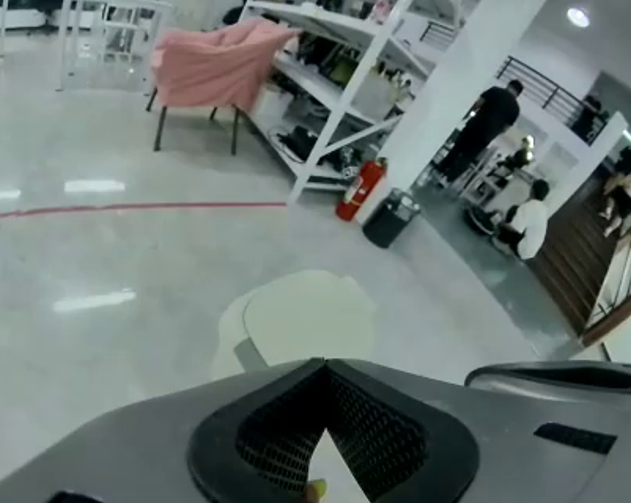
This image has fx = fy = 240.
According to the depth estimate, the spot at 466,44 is 866 mm from the camera.
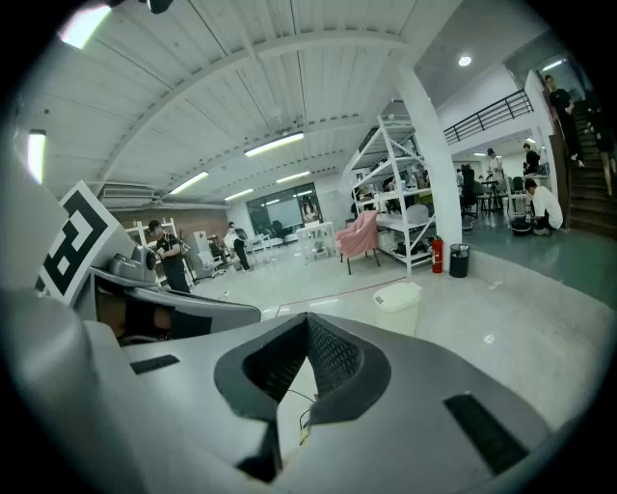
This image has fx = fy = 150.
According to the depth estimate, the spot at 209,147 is 2169 mm from the camera.
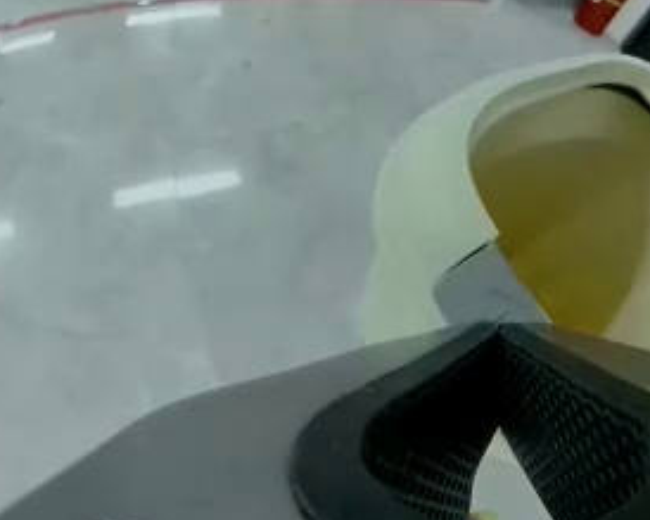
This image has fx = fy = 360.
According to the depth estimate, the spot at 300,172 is 560 mm from the camera.
